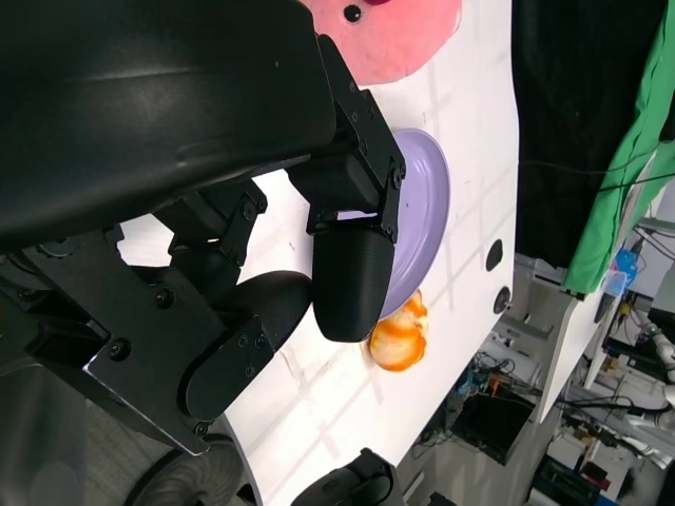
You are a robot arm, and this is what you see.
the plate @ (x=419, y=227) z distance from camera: 476 mm
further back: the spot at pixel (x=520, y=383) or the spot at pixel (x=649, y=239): the spot at pixel (x=520, y=383)
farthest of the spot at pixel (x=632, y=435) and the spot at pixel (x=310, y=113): the spot at pixel (x=632, y=435)
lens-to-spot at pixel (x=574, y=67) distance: 766 mm
